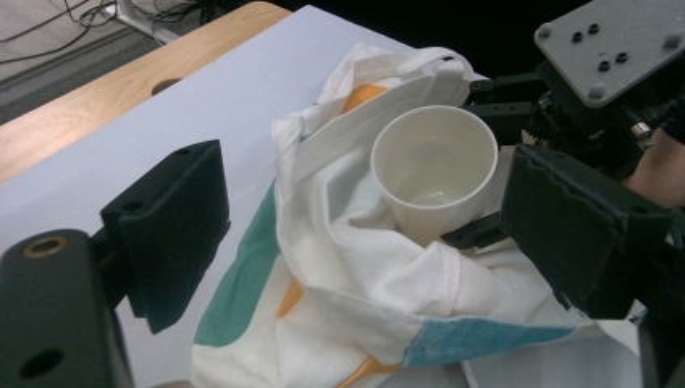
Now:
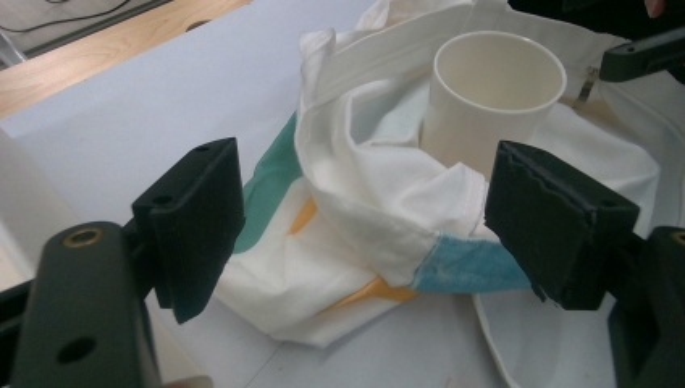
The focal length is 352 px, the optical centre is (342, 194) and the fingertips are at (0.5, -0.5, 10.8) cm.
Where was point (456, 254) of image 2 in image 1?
[441, 334]
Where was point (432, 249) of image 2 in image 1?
[418, 333]
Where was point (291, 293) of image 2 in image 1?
[289, 387]
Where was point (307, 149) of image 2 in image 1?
[288, 234]
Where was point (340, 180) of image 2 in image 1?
[324, 269]
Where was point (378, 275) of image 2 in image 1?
[370, 355]
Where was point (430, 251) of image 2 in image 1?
[417, 335]
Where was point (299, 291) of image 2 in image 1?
[298, 385]
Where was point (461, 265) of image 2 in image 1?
[446, 343]
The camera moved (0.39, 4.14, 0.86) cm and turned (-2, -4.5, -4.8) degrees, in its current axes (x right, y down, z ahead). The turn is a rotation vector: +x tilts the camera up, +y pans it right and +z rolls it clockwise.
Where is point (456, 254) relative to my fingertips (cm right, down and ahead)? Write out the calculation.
Match in image 1: (441, 334)
Lens distortion: small
Without the rotation = (441, 334) rotated by (2, 4.5, 4.8) degrees = (458, 332)
Shift in y = 332 - 254 = 78 px
Pixels from centre = 332 - 194 = 138 px
Depth = (focal length × move down - pixels from centre × move ahead) / shift = (352 × 4.14 - 138 × 0.86) / 78 = (1457.28 - 118.68) / 78 = 1338.6 / 78 = 17.2 cm
Right of the camera = (x - centre x) × depth / focal length = (456 - 342) × 17.2 / 352 = 5.6 cm
Down from the camera = (y - centre y) × depth / focal length = (254 - 194) × 17.2 / 352 = 2.9 cm
From the fingertips = (right, down, depth) - fingertips = (5.6, 2.9, 17.2) - (0.5, -0.5, 10.8) = (5.1, 3.4, 6.4) cm
Is that point where the fingertips would close? no
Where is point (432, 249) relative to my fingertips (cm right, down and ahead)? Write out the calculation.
Match in image 1: (418, 333)
Lens distortion: small
Without the rotation = (418, 333) rotated by (2, 4.5, 4.8) degrees = (435, 328)
Shift in y = 328 - 249 = 79 px
Pixels from centre = 328 - 194 = 134 px
Depth = (focal length × move down - pixels from centre × move ahead) / shift = (352 × 4.14 - 134 × 0.86) / 79 = (1457.28 - 115.24) / 79 = 1342.04 / 79 = 17.0 cm
Right of the camera = (x - centre x) × depth / focal length = (432 - 342) × 17.0 / 352 = 4.3 cm
Down from the camera = (y - centre y) × depth / focal length = (249 - 194) × 17.0 / 352 = 2.7 cm
From the fingertips = (right, down, depth) - fingertips = (4.3, 2.7, 17.0) - (0.5, -0.5, 10.8) = (3.8, 3.2, 6.2) cm
Is that point where the fingertips would close? no
